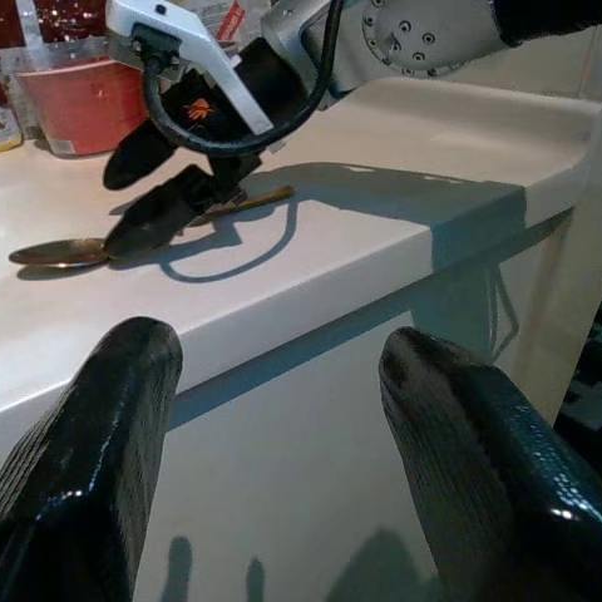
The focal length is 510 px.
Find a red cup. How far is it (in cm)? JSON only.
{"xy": [88, 105], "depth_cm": 47.0}
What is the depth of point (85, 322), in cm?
26.1
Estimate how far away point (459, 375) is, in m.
0.075
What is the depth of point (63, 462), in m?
0.061
